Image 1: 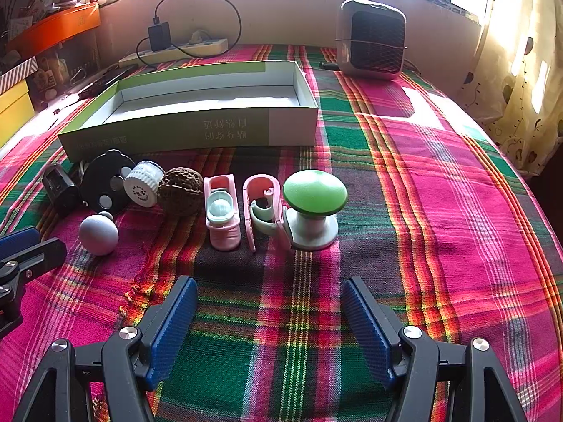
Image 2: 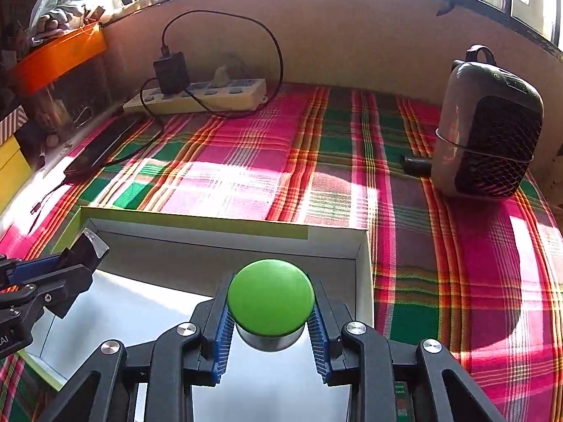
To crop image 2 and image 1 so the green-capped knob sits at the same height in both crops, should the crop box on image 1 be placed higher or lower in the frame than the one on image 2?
higher

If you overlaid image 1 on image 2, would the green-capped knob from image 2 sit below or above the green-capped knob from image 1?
below

